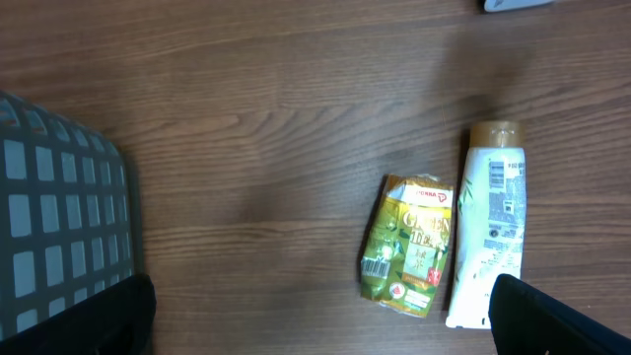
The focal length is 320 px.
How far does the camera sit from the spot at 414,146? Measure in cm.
35.3 cm
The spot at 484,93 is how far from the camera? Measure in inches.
13.9 in
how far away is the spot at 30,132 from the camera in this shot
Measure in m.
0.215 m
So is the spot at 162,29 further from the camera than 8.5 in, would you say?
yes
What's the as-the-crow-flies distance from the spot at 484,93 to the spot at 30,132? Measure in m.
0.409 m
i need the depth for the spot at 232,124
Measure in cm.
36.6 cm
